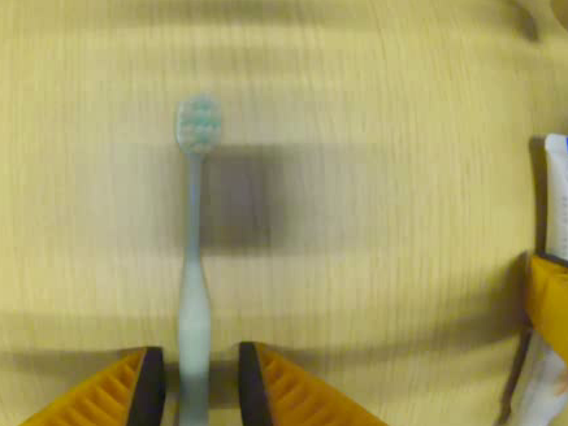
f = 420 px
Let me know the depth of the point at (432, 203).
6.5 in

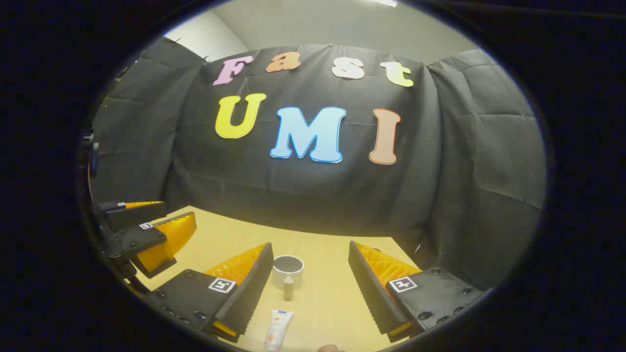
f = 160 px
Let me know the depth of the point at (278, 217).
30.9 in

